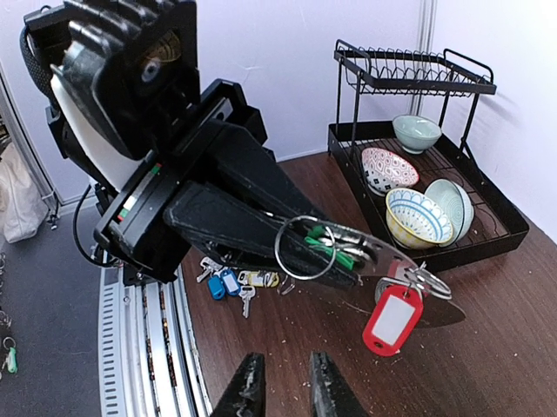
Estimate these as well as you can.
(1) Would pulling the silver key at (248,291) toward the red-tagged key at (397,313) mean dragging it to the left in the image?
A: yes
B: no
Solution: B
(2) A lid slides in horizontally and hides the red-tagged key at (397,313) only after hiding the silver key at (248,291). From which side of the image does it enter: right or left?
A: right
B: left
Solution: B
